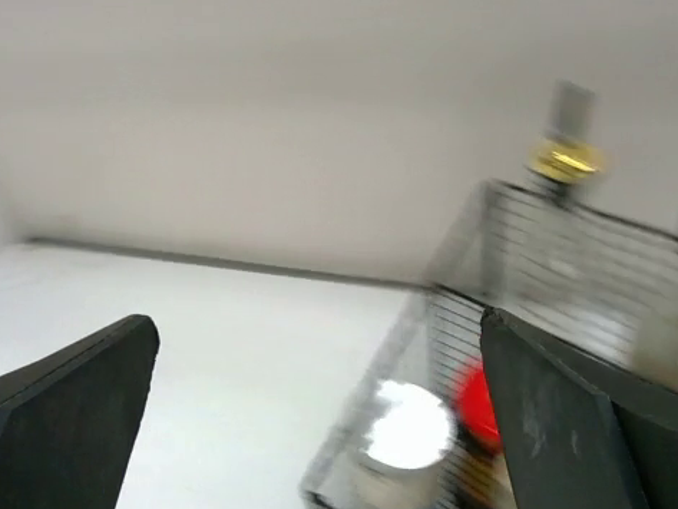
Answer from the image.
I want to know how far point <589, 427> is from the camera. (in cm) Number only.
8.6
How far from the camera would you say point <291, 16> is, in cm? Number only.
56.4
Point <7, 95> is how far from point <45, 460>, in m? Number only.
0.800
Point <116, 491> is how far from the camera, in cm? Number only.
12.4
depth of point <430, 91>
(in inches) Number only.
22.5
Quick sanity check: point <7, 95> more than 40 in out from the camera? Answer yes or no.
No.
